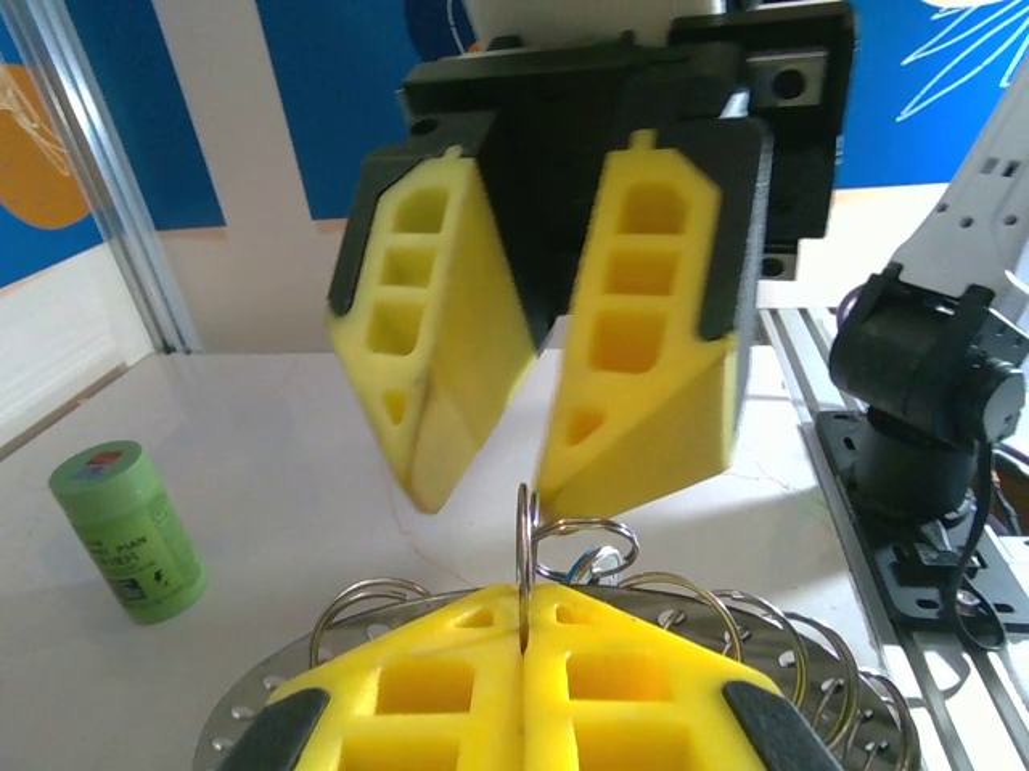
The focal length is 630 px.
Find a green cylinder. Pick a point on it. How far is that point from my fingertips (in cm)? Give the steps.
Where the fingertips would meet: at (526, 619), depth ≈ 9.4 cm
Green cylinder: at (108, 489), depth ≈ 34.5 cm
Ahead = object depth - fingertip depth = 34.5 - 9.4 = 25.1 cm
Right of the fingertips ≈ -22.6 cm
Down from the fingertips ≈ 2.3 cm
Total distance = √(ahead² + right² + down²) = √(25.1² + (-22.6)² + 2.3²) = 33.9 cm
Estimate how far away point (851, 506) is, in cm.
40.5
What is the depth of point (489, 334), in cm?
13.2
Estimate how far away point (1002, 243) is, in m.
0.303
